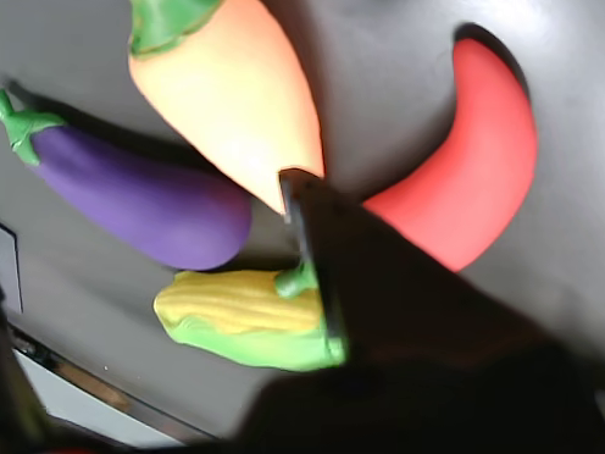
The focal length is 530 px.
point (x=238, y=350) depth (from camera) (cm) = 25
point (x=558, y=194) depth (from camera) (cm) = 18
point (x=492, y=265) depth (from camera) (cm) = 22
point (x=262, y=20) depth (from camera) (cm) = 14
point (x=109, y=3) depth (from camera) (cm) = 17
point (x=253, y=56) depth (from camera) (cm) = 14
